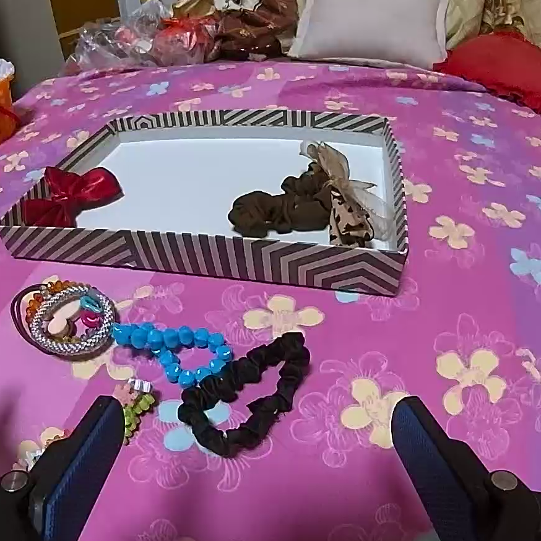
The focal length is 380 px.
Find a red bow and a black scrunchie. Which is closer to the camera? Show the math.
Red bow: at (71, 194), depth ~ 32.6 cm
Black scrunchie: at (223, 386), depth ~ 18.8 cm
Compare the depths: 18.8 < 32.6
Answer: black scrunchie
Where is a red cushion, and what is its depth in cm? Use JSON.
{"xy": [504, 62], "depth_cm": 55.8}
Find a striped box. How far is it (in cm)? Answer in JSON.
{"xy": [178, 252], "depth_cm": 24.5}
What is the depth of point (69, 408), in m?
0.20
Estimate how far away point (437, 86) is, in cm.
53.8
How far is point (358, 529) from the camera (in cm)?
14.2
